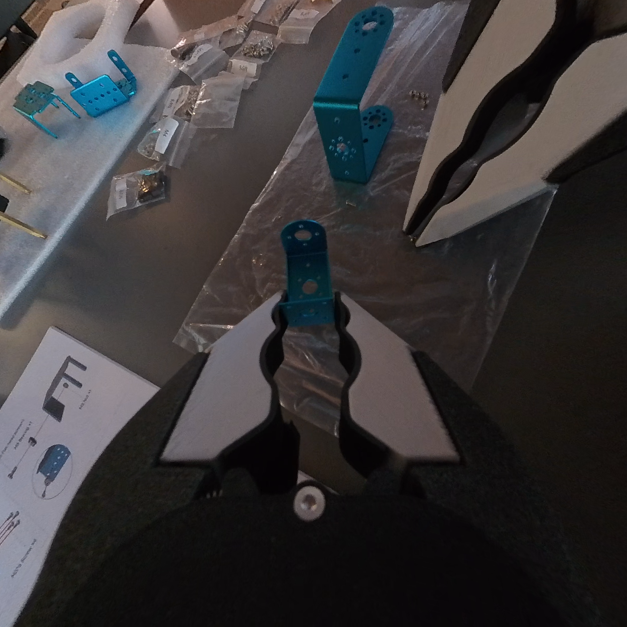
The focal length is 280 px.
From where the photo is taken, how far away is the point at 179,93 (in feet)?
0.88

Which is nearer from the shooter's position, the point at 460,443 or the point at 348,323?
the point at 460,443

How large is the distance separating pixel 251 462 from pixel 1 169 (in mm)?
443

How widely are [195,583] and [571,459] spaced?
0.511 ft

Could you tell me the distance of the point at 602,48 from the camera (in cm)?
9.2

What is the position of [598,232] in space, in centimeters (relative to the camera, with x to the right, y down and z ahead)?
(14.8, -4.1, 14.7)

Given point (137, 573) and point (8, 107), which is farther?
point (8, 107)

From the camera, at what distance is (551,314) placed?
141 mm

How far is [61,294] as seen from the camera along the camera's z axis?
0.767 feet

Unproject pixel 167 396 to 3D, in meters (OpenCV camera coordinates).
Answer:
(-0.040, 0.023, 0.077)

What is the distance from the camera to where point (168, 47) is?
1.000 feet

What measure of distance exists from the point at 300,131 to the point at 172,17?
0.836 feet

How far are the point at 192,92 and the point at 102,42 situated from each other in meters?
0.14

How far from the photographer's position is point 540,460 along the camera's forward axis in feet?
0.41

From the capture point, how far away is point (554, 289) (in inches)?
5.66

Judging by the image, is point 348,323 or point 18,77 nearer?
point 348,323

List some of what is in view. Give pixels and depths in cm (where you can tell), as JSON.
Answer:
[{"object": "small blue U-bracket", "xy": [306, 273], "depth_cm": 15.0}, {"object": "printed instruction sheet", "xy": [51, 403], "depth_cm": 20.1}, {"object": "clear plastic bag", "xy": [395, 276]}]

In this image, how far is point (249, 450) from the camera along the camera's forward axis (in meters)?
0.07
